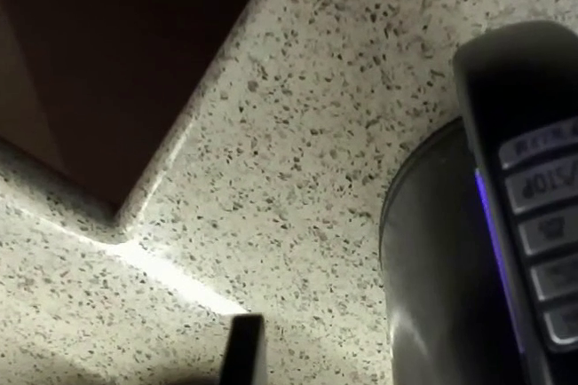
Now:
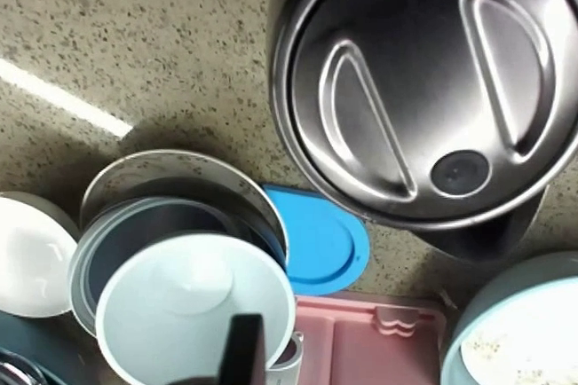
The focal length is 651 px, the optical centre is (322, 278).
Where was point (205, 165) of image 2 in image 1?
out of view
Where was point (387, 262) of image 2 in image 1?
out of view
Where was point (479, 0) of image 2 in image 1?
out of view
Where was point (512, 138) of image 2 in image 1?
out of view
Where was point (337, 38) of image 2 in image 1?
out of view
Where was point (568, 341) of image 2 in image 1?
out of view
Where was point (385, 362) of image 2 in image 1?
out of view
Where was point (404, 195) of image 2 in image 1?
out of view
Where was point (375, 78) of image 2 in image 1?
out of view
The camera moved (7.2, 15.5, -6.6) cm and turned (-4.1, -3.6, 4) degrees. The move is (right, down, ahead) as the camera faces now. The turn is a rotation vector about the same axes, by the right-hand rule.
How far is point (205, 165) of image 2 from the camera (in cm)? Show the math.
In image 1: out of view, so can't triangulate
Depth ≈ 50.4 cm
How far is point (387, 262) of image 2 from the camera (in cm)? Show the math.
In image 1: out of view, so can't triangulate
Depth ≈ 58.9 cm
